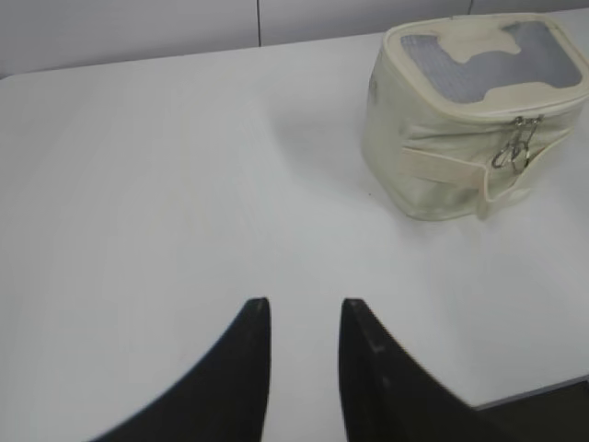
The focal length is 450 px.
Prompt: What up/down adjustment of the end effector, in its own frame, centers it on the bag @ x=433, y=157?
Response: 27 millimetres down

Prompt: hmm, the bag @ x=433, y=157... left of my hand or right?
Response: right

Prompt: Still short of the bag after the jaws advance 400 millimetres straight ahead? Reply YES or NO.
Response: NO

